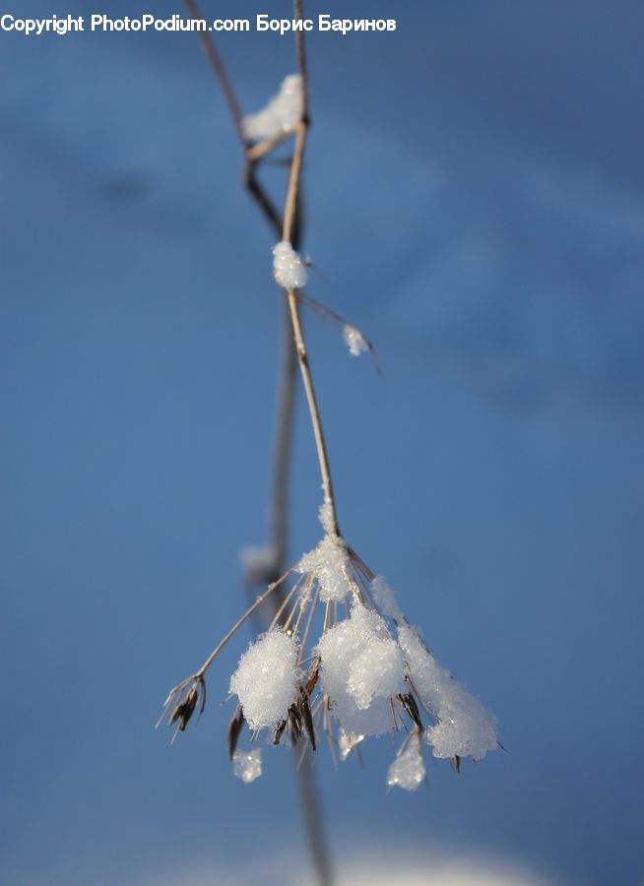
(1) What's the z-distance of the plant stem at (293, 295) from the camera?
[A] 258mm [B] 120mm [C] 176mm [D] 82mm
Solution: C
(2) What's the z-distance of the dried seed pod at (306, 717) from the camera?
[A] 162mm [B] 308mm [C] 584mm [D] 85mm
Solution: A
